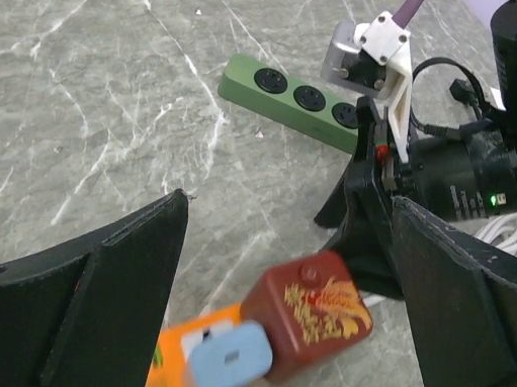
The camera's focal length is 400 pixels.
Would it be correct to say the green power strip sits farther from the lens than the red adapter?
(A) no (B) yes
B
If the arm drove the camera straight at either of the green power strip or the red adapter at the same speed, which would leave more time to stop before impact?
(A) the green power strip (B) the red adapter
A
